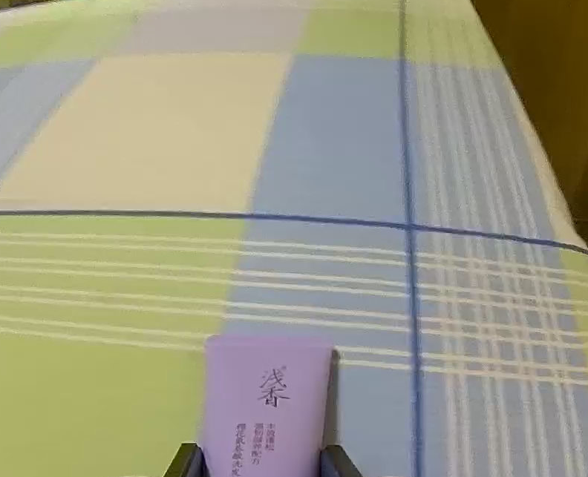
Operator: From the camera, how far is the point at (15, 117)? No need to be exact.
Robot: 13 in
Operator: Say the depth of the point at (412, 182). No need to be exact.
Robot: 11 in
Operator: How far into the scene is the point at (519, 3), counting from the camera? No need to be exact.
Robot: 23 in
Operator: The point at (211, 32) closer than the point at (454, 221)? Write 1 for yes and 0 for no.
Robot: 0
